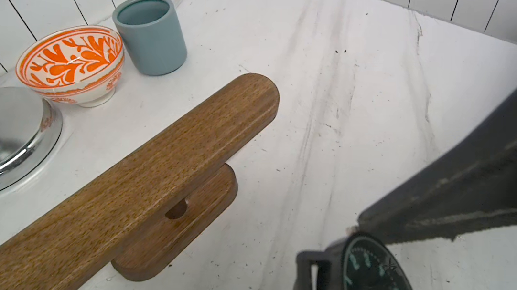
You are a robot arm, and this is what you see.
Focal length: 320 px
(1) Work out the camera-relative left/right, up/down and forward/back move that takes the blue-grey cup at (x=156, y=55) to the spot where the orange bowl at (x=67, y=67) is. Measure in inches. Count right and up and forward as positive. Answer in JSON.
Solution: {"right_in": -4.2, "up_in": -0.7, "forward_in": -0.6}
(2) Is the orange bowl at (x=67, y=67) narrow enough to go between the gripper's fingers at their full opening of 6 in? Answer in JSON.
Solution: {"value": true}
